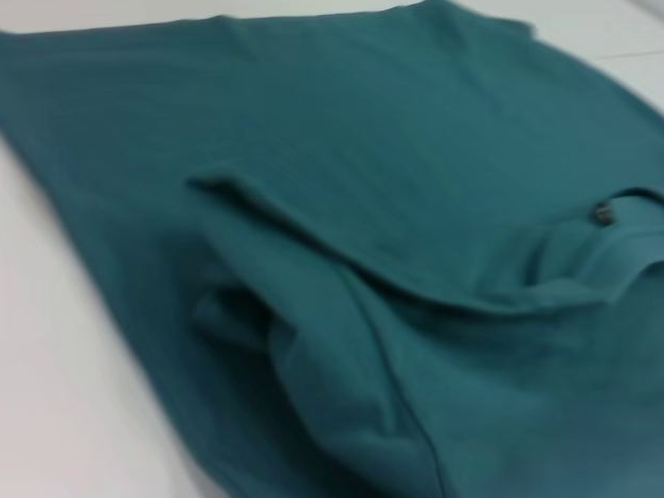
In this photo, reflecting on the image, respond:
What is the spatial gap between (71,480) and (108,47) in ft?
0.994

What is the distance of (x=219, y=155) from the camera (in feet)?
1.234

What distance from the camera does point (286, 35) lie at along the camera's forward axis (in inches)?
20.25

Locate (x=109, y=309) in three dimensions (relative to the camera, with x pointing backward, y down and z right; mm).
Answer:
(-274, 26, -94)

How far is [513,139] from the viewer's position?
0.489 m

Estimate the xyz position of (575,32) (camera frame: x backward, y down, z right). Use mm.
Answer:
(-741, -245, 275)

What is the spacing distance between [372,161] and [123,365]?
220 millimetres

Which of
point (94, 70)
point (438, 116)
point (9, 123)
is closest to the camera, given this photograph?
point (9, 123)

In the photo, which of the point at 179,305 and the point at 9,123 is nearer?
the point at 179,305

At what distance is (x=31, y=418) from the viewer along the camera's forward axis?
22.9 centimetres

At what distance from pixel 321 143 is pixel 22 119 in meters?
0.173

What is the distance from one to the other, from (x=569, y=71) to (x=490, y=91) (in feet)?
0.387

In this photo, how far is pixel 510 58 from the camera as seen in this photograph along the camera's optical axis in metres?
0.599

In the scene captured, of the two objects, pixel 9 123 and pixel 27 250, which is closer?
pixel 27 250

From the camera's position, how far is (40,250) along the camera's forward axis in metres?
0.287

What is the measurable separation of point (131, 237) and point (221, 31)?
242 millimetres

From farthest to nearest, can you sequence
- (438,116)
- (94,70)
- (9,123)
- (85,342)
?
(438,116), (94,70), (9,123), (85,342)

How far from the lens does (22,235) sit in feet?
0.953

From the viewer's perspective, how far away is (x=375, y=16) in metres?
0.597

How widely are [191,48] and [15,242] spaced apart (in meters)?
0.224

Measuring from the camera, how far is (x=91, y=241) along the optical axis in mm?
299

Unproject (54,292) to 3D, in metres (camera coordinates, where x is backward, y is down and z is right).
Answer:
(-0.272, 0.018, -0.116)
